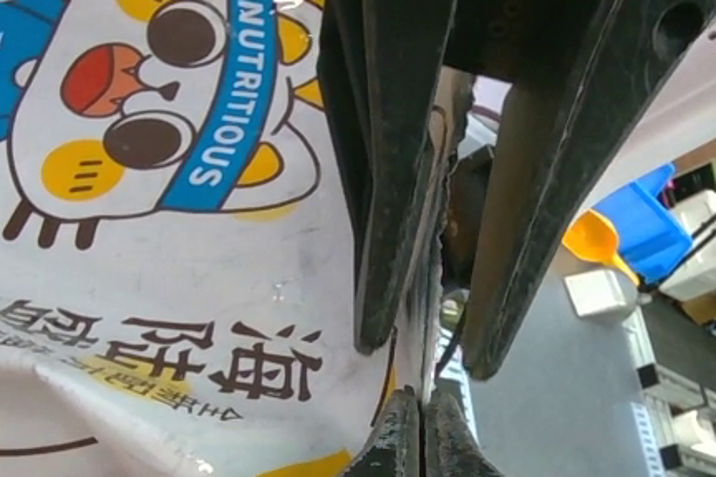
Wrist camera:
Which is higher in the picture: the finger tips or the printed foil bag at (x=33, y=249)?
The printed foil bag at (x=33, y=249)
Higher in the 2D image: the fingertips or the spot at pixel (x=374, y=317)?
The spot at pixel (x=374, y=317)
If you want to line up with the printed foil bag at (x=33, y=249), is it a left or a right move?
Left
